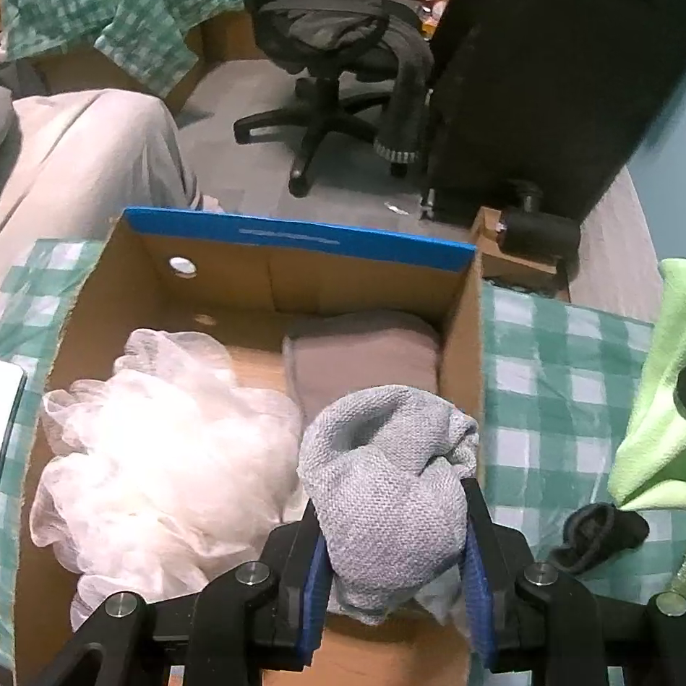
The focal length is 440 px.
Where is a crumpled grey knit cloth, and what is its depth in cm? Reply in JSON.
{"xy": [385, 467], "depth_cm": 9.4}
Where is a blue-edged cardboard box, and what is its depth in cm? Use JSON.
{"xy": [295, 241], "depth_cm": 25.2}
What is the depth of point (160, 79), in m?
1.060
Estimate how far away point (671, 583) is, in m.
0.299
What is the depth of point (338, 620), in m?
0.263
